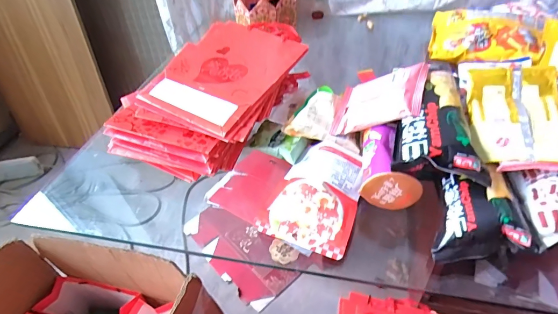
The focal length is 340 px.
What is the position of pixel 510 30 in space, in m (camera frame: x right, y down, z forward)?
(0.459, -0.250, 0.672)

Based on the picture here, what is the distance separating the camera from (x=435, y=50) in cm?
70.7

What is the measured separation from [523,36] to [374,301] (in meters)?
0.58

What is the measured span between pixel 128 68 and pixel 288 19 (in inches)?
27.40

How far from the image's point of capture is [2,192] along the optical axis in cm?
130.8

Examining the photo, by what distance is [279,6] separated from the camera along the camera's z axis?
849 millimetres

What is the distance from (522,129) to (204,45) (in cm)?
53.3

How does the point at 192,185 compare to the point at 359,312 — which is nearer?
the point at 359,312

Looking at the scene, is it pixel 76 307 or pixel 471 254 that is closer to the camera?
pixel 471 254

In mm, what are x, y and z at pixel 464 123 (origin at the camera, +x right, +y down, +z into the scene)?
(235, -42, 431)

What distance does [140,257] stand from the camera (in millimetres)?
524

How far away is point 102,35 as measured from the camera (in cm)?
116.5

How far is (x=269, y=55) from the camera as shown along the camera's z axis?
619 millimetres

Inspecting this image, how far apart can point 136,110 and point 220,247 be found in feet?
1.84

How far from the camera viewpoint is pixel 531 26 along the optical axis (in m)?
0.68

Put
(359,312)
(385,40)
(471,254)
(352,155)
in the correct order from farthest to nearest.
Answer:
1. (385,40)
2. (359,312)
3. (352,155)
4. (471,254)

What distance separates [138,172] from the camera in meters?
1.22

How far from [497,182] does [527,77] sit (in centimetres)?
17.1

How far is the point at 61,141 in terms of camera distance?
59.55 inches

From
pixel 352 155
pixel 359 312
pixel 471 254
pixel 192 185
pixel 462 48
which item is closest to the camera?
pixel 471 254

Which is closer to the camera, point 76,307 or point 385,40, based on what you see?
point 76,307

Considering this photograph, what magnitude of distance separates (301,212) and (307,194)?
0.083 ft

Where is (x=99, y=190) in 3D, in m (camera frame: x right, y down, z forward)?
(-0.649, 0.121, 1.224)
